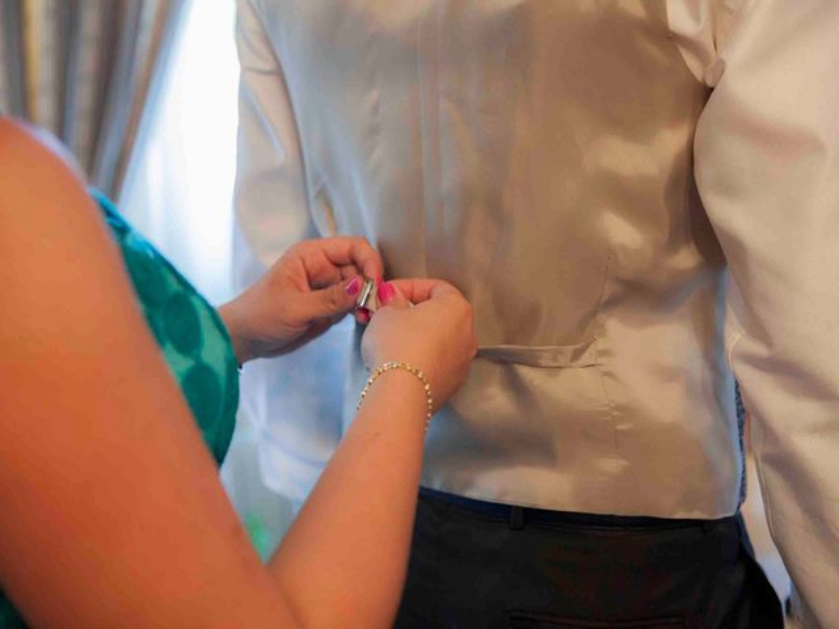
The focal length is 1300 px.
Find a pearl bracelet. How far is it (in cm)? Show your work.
Location: (409, 371)
Edges: (370, 374), (433, 397)
Size in pixels = sqrt((433 - 370)**2 + (397 - 374)**2) = 67 px
Real size ~ 5.6 cm
Distance from the camera = focal length * real size / size in pixels = 1300 * 5.6 / 67 = 108.7 cm
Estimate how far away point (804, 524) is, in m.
1.03
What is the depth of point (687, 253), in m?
1.11
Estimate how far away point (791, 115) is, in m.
0.98
